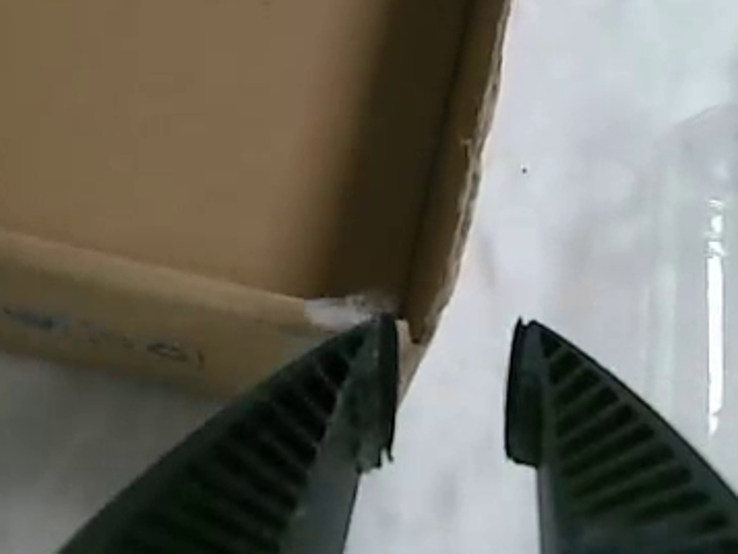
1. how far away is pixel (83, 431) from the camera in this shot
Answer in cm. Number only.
22.0
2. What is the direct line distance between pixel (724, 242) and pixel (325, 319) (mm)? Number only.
152
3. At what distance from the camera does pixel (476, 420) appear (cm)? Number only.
22.8
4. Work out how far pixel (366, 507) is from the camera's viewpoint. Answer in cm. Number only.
21.6
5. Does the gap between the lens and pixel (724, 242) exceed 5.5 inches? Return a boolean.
true
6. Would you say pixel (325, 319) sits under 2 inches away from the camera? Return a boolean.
false
